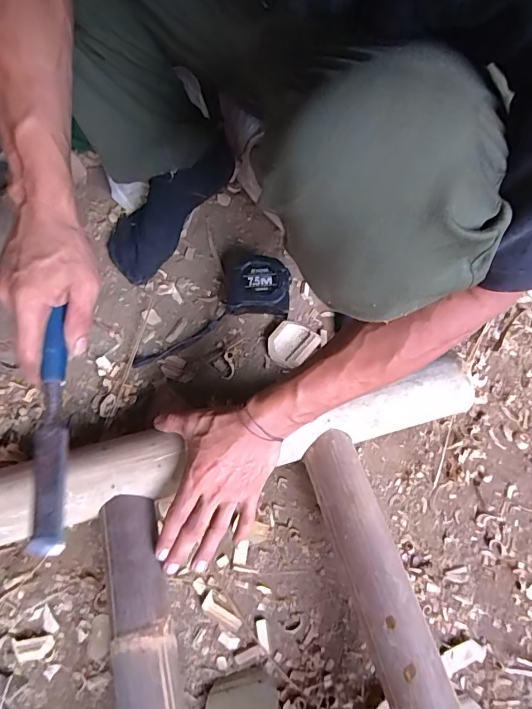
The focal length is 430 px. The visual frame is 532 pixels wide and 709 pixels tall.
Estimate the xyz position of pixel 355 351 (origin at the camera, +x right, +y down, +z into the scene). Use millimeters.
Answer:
(75, -2, 359)

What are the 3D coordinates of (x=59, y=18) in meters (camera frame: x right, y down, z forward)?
(-0.163, -0.266, 0.338)

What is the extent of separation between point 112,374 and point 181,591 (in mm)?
270

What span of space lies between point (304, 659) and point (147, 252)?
1.706 ft

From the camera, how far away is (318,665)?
447 millimetres

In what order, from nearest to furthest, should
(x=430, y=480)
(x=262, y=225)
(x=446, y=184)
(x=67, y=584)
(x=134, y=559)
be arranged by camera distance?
(x=446, y=184) < (x=134, y=559) < (x=67, y=584) < (x=430, y=480) < (x=262, y=225)

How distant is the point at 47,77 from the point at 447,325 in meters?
0.36

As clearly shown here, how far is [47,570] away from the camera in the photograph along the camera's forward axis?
0.47 m

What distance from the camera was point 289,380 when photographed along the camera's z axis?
39.4 cm

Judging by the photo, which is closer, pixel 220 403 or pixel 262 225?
pixel 220 403

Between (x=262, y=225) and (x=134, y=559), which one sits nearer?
(x=134, y=559)

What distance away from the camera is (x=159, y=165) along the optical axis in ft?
1.77

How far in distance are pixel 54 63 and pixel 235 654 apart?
570 millimetres

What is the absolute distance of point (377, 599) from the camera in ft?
1.28

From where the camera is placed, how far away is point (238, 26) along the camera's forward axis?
0.40 m

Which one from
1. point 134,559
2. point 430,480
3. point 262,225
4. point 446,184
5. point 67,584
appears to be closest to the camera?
point 446,184

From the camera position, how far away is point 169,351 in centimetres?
56.9

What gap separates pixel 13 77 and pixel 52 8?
0.222 feet

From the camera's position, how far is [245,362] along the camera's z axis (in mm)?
567

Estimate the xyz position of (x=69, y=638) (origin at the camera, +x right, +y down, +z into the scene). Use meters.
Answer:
(-0.206, 0.297, 0.446)

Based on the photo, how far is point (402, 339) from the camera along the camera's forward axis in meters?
0.34

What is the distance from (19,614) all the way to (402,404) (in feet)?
1.55

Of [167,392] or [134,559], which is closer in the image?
[134,559]
